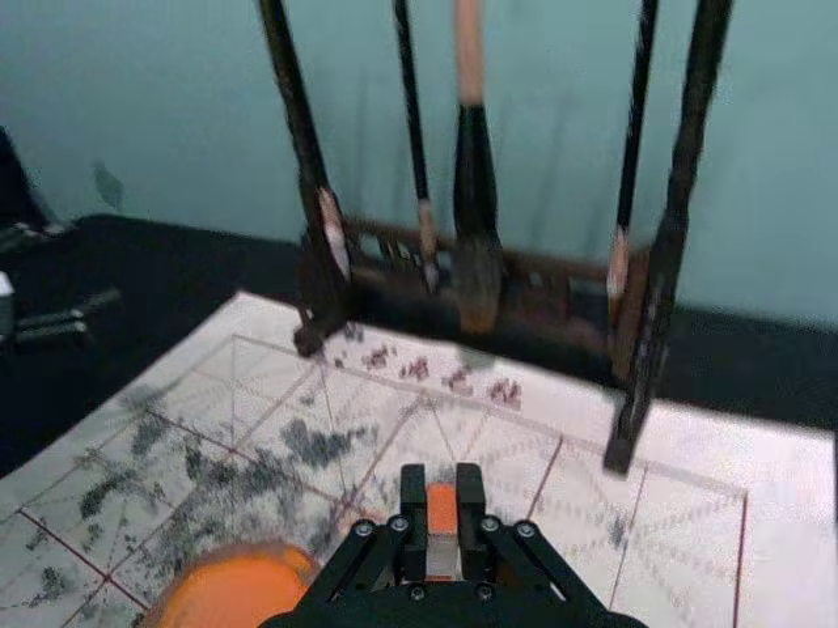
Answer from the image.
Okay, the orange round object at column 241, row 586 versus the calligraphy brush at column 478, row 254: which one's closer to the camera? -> Of the orange round object at column 241, row 586 and the calligraphy brush at column 478, row 254, the shallower in depth is the orange round object.
